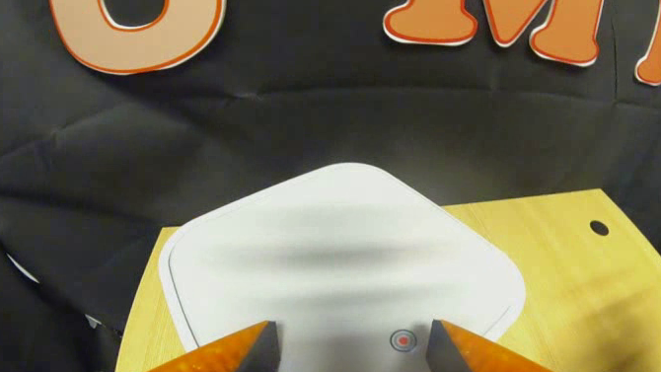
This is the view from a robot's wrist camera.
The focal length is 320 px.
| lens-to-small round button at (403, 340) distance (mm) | 162 |
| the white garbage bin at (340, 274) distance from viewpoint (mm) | 210 |
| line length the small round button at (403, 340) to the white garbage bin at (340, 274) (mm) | 69 |
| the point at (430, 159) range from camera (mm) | 521 |
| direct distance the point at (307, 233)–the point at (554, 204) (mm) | 715 |
